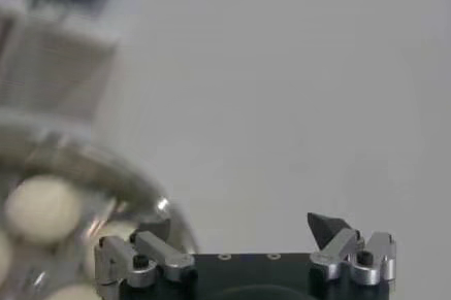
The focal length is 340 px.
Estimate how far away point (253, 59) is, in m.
0.598
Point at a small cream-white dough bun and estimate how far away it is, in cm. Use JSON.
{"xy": [42, 204], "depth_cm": 35.0}
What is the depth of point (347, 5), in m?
0.502
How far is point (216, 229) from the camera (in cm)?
59.5
